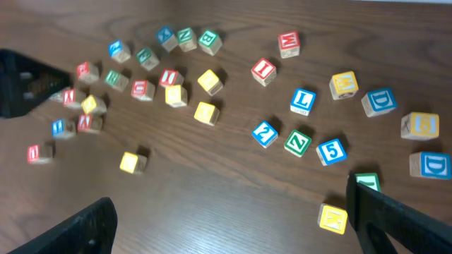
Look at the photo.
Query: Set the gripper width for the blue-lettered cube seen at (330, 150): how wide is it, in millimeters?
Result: Approximately 34 mm.
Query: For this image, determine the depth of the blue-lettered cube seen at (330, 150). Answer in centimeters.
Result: Maybe 32.2 cm.
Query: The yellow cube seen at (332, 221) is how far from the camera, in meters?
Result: Roughly 0.303 m.
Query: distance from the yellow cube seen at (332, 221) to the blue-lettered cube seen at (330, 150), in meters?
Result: Best guess: 0.094 m.
